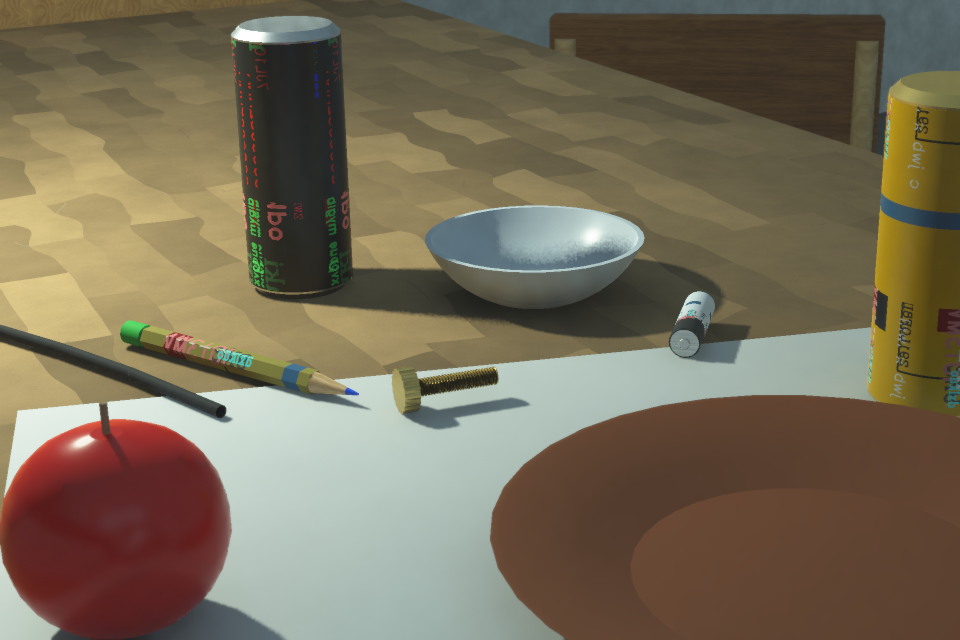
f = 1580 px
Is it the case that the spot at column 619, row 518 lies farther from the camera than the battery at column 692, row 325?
No.
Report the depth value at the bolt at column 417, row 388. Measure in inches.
25.5 inches, roughly.
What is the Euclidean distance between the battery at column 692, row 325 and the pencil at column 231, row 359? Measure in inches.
Roughly 8.1 inches.
